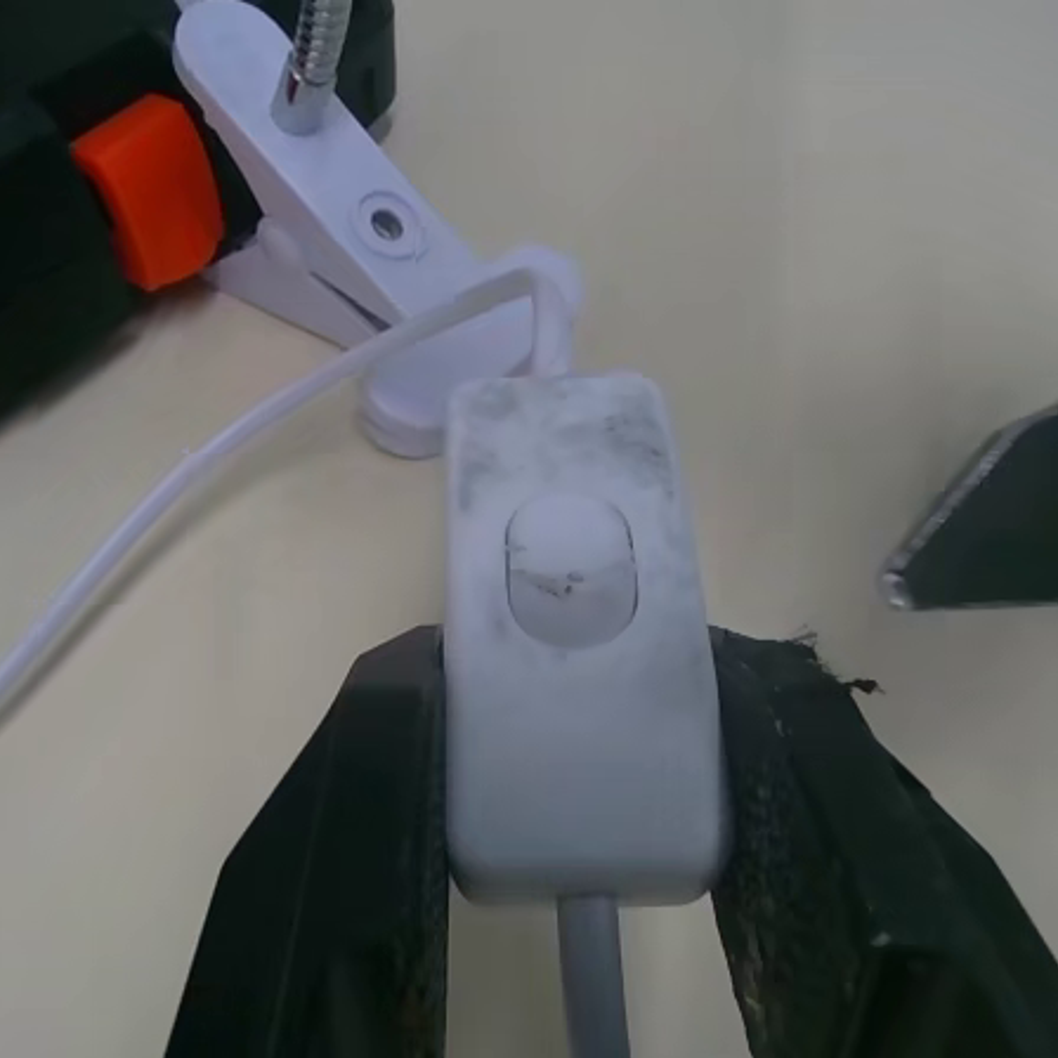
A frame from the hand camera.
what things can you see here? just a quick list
white inline switch, white cord, white clip, metal gooseneck, dark object with an orange part, black gripper jaws

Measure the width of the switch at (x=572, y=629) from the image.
11 millimeters

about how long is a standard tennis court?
a tennis court is about 23.8 metres long, or 78 feet.

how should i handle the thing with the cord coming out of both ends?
hold it by its hard plastic body and don't yank on the cord.

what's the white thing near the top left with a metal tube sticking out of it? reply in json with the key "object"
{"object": "spring clip with a flexible gooseneck"}

